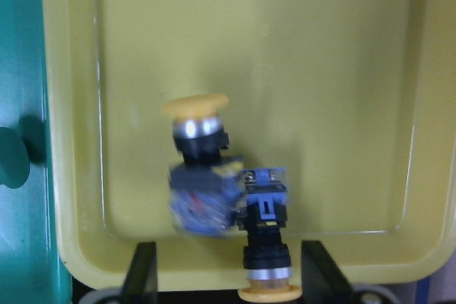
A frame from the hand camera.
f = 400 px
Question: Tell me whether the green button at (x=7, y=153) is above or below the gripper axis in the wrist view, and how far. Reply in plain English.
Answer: In the eye-in-hand camera, the up/down gap between the gripper's aim and the green button at (x=7, y=153) is 1.1 inches up.

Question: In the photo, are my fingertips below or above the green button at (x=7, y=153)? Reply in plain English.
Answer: In the photo, the fingertips are below the green button at (x=7, y=153).

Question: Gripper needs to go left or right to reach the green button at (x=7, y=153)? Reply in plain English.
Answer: The green button at (x=7, y=153) lies to the gripper's left.

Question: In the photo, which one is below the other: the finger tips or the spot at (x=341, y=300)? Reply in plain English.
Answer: The spot at (x=341, y=300) appears below the finger tips in the photo.

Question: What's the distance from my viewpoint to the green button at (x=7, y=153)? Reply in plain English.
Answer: The distance between the lens and the green button at (x=7, y=153) is 9.3 inches.

